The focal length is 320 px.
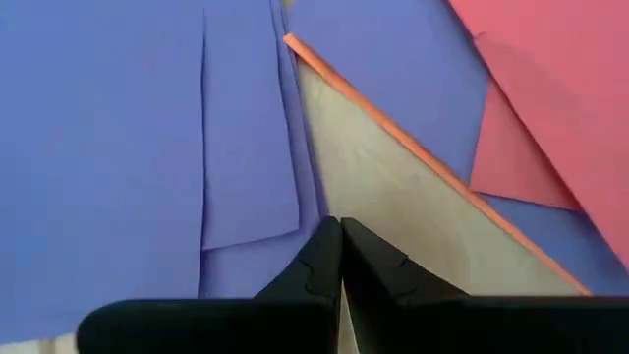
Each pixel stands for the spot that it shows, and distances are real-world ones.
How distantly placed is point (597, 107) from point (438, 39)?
0.167 ft

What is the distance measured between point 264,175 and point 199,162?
2.8 centimetres

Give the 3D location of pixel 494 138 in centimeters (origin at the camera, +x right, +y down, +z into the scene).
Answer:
(5.8, -1.3, 10.0)

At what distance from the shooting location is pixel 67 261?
13.5cm

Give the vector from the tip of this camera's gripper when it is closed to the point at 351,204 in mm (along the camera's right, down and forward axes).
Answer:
(3, -9, 1)

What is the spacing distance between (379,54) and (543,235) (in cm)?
7.8

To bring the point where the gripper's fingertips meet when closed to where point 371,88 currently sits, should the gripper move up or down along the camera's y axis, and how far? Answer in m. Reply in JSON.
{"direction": "up", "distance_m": 0.050}

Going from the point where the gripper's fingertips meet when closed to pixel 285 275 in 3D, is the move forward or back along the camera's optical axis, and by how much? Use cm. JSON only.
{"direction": "back", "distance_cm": 4.4}

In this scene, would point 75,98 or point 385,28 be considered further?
point 75,98

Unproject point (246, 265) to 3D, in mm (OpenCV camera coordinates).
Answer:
(-24, 33, 118)

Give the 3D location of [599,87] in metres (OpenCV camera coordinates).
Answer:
(0.085, -0.027, 0.093)

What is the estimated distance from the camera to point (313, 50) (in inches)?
4.76

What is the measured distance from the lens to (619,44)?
0.307ft

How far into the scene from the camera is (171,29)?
0.448 feet

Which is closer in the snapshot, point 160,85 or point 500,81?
point 500,81

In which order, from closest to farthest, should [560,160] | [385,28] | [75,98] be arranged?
[560,160]
[385,28]
[75,98]

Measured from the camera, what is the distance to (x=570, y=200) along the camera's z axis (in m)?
0.093

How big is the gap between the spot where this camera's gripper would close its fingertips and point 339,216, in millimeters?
5

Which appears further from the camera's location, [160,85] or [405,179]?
[160,85]

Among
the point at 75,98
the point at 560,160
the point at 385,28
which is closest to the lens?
the point at 560,160

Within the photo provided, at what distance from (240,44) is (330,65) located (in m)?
0.039

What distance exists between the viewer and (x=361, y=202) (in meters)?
0.109

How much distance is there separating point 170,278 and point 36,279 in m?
0.068

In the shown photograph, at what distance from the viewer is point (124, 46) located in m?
0.142

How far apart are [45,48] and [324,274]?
180 millimetres

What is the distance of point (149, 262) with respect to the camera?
124mm

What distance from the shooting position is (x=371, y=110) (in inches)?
4.43
